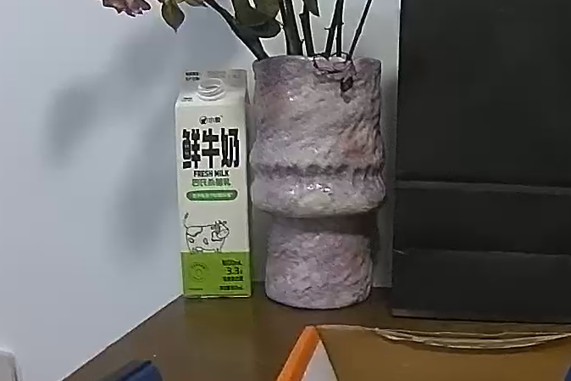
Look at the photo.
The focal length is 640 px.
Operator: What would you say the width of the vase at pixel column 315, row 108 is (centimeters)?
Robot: The vase at pixel column 315, row 108: about 12.5 centimeters.
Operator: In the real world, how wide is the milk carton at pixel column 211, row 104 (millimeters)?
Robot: 70 millimeters or so.
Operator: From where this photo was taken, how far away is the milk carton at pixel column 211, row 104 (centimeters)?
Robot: Estimated at 60.8 centimeters.
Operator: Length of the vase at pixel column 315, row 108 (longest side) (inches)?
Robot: Best guess, 9.3 inches.
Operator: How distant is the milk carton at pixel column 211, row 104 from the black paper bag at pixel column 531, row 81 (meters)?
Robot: roughly 0.306 meters
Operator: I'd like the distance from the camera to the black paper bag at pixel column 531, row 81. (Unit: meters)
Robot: Maybe 0.541 meters.
